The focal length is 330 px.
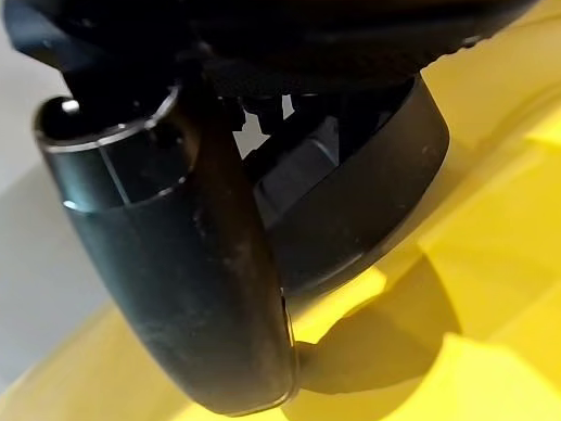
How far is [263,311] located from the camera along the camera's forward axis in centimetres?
7.2

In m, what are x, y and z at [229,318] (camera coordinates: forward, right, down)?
(0.071, -0.011, 0.023)

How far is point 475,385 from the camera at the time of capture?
82 mm

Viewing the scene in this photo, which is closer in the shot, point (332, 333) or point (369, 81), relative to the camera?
point (369, 81)

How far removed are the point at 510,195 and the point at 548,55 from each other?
7.9 centimetres

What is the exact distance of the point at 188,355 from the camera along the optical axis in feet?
0.243

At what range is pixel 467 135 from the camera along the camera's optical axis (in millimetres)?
137

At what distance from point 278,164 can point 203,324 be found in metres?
0.075

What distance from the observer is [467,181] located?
122 millimetres

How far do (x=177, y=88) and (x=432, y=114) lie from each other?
0.320 feet

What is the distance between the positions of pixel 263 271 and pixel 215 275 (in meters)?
0.010

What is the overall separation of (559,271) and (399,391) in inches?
2.11

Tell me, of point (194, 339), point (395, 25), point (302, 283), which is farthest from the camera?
point (302, 283)

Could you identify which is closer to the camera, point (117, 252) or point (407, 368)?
point (117, 252)

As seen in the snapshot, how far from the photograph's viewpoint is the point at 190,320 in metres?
0.070

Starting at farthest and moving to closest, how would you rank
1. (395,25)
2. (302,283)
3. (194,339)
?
(302,283) > (194,339) > (395,25)

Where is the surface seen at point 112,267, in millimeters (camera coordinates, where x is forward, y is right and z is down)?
(61, -31, 10)

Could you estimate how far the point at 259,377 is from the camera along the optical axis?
0.079 m

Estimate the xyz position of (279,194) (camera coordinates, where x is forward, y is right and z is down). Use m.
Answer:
(0.122, -0.001, -0.006)

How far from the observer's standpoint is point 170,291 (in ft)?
0.216

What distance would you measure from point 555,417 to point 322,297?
67 millimetres

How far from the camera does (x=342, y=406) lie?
9.5 cm

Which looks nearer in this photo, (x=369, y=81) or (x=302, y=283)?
(x=369, y=81)
